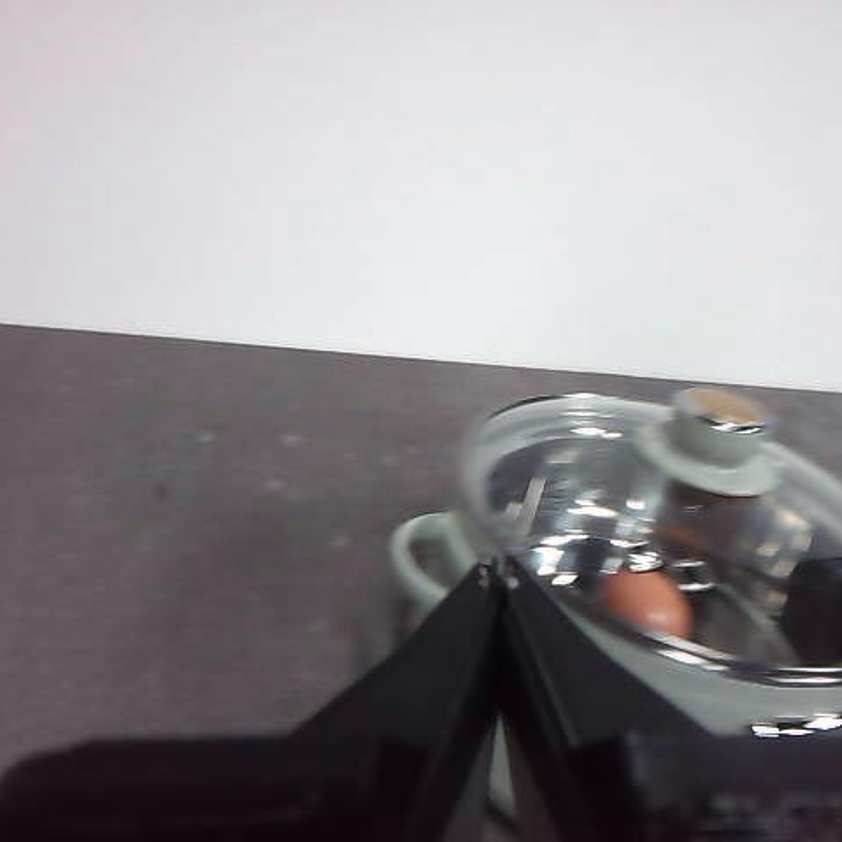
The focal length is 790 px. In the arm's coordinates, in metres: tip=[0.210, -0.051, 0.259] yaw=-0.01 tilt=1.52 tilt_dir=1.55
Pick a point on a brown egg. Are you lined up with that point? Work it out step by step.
Brown egg: pixel (646, 606)
Where the gripper would land if it went straight down: below the image
Error right in the image ≈ 0.112 m
Error up in the image ≈ 0.237 m
Image right, in the arm's axes = (cos(yaw), sin(yaw)) = (cos(-0.01), sin(-0.01)) = (1.000, -0.010)
Image up, in the arm's axes = (-sin(yaw), cos(yaw)) = (0.010, 1.000)
Move = error right × image right + error up × image up = 0.112 × (1.000, -0.010) + 0.237 × (0.010, 1.000) = (0.114, 0.236) m
Goal = tip + move = (0.210, -0.051) + (0.114, 0.236) = (0.324, 0.185) m
Distance to move = √(0.114² + 0.236²) = 0.262 m
Lined up (within 0.02 m)? 0.262 ≥ 0.02, so no
